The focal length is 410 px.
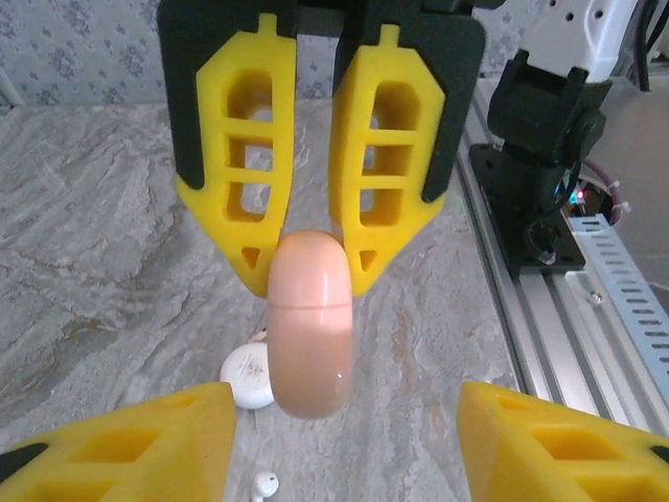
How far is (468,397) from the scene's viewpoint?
3.29 inches

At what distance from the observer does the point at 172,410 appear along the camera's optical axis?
75 millimetres

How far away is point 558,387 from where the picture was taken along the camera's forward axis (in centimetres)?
30.1

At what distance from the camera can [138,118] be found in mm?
587

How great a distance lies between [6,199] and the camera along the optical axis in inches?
18.53

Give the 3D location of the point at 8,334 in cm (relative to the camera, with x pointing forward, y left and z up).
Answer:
(34.5, 28.2, -7.0)

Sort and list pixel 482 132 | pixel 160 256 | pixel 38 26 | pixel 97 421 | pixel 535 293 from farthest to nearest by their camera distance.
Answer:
1. pixel 38 26
2. pixel 482 132
3. pixel 160 256
4. pixel 535 293
5. pixel 97 421

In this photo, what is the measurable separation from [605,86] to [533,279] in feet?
0.545

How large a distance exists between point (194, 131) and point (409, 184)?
0.049m

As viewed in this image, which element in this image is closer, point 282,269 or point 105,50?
point 282,269

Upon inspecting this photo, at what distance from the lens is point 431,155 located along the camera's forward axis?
0.093m

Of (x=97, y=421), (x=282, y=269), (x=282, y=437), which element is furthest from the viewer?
(x=282, y=437)

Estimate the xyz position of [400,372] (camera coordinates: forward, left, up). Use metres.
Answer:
(0.313, -0.047, -0.092)

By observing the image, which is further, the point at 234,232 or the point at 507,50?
the point at 507,50

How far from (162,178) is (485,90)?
18.63 inches

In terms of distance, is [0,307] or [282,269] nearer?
[282,269]

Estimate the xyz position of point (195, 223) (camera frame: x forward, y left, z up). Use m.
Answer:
(0.433, 0.152, 0.030)

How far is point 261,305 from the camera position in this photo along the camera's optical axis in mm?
358

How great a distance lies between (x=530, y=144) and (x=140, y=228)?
1.265 ft

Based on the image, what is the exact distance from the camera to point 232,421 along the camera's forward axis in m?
0.091

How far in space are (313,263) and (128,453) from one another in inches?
1.93

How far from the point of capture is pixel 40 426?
0.960 ft

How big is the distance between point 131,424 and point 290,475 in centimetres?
22.8
